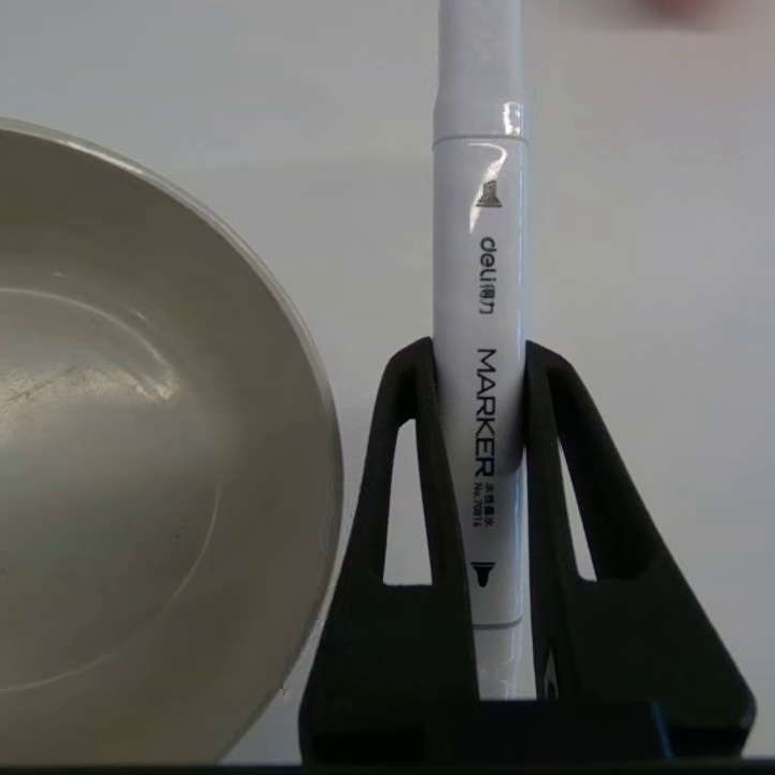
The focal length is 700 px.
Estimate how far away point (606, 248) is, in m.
0.227
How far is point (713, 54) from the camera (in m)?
0.260
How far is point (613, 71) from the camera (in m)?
0.238
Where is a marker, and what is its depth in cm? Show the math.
Location: (480, 100)
Edges: (435, 349), (524, 349)
Size in the image = 524 - 435 = 89 px
Real size ≈ 1.5 cm
Distance from the camera = focal length · real size / size in the image = 700 · 1.5 / 89 = 11.8 cm
